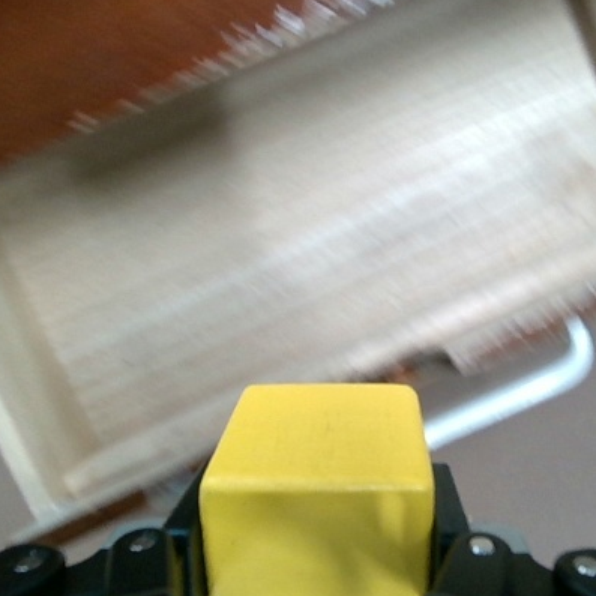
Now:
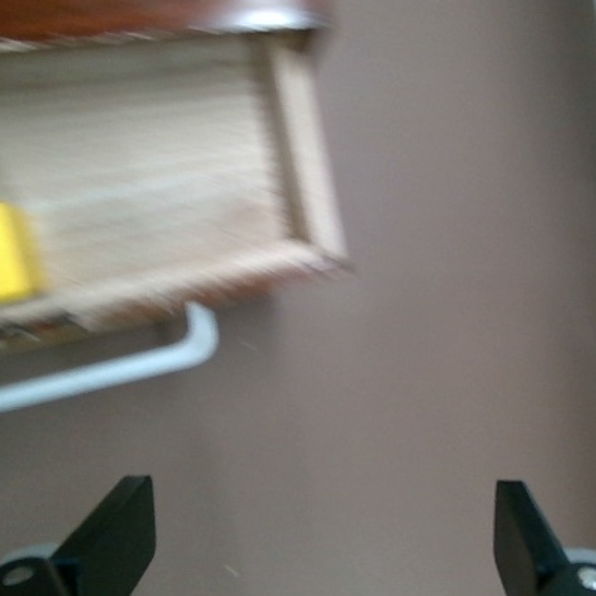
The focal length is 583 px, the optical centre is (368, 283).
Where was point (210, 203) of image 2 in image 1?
[538, 173]
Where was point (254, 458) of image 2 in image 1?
[590, 469]
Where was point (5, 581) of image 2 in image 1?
on the gripper
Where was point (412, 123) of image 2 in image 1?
out of view
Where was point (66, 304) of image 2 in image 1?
[417, 341]
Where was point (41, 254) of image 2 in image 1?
[354, 282]
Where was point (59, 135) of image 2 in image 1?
[345, 133]
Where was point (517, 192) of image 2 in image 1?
out of view
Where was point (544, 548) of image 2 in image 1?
on the gripper
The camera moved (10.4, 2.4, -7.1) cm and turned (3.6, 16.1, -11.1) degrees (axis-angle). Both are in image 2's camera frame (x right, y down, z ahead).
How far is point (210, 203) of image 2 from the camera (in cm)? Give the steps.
Same point in image 1: (538, 173)
Lens distortion: small
With the camera's turn undone = (538, 173) rotated by (-3.6, -16.1, 11.1) degrees = (383, 232)
Shift in x = 383 - 210 = 173 px
Pixels from centre = 383 - 368 = 15 px
Depth = (focal length · move right - pixels from centre · move ahead) / shift = (583 · 10.4 - 15 · (-7.1)) / 173 = (6063.2 - (-106.5)) / 173 = 6169.7 / 173 = 35.7 cm
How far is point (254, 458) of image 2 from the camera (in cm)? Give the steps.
Same point in image 1: (590, 469)
Lens distortion: small
With the camera's turn undone = (590, 469) rotated by (-3.6, -16.1, 11.1) degrees = (379, 522)
Shift in x = 379 - 254 = 125 px
Pixels from centre = 379 - 368 = 11 px
Depth = (focal length · move right - pixels from centre · move ahead) / shift = (583 · 10.4 - 11 · (-7.1)) / 125 = (6063.2 - (-78.1)) / 125 = 6141.3 / 125 = 49.1 cm
